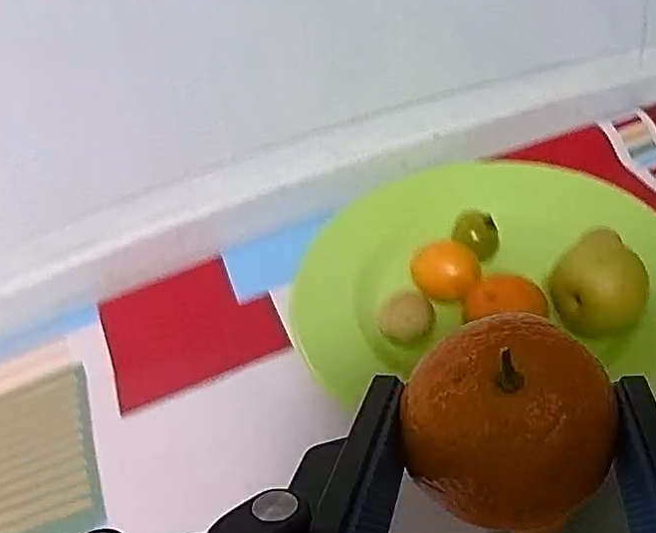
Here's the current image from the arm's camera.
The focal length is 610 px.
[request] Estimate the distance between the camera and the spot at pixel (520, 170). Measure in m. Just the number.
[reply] 0.382
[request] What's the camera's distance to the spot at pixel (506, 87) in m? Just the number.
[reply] 0.405
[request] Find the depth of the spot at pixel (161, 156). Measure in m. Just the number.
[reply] 0.354
